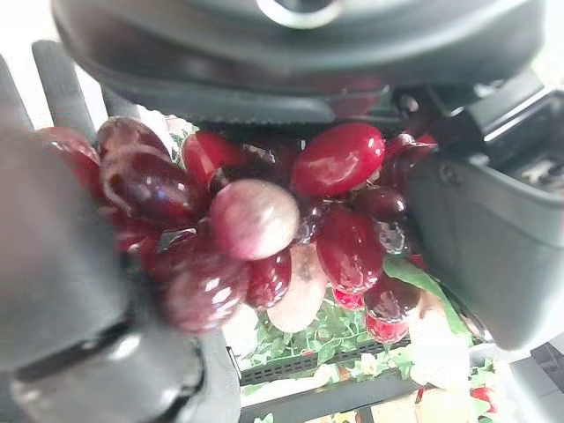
(1) depth of the spot at (x=57, y=130)
I need it in inches. Answer in a sentence.
Solution: From the lens, the spot at (x=57, y=130) is about 2.6 inches away.
(2) Find the distance between the spot at (x=411, y=275) and the camera. I need it in inches. Answer in a sentence.
Solution: In camera coordinates, the spot at (x=411, y=275) has a depth of 3.2 inches.
(3) What is the direct line distance between the spot at (x=227, y=300) and the spot at (x=419, y=42), in inches? Answer in a sentence.
Solution: In the real scene, the spot at (x=227, y=300) and the spot at (x=419, y=42) are separated by 2.7 inches, point to point.
(4) Of the spot at (x=419, y=42) and the spot at (x=208, y=327), which sits deeper in the scene? Answer in a sentence.
Solution: Between the spot at (x=419, y=42) and the spot at (x=208, y=327), the greater distance from the camera belongs to the spot at (x=208, y=327).
